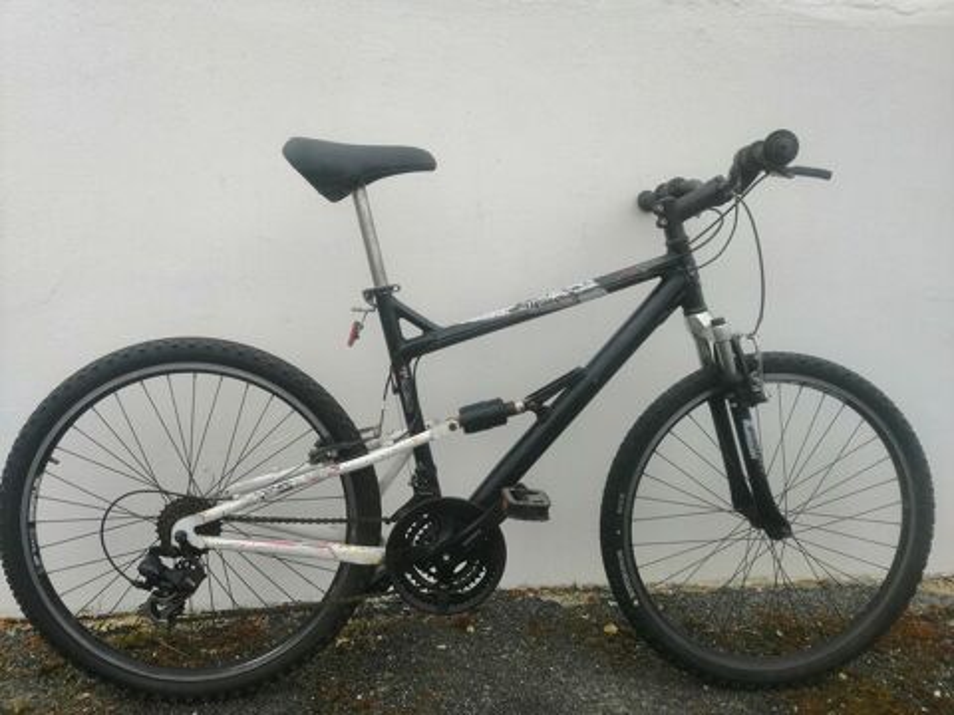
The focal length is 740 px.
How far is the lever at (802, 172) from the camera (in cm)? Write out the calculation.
Edges: (778, 173), (832, 176)
Actual size: about 8.6 cm
Size in pixels = sqrt((832 - 778)^2 + (176 - 173)^2) = 54 px
Depth = focal length * actual size / size in pixels = 740 * 8.6 / 54 = 117.9 cm
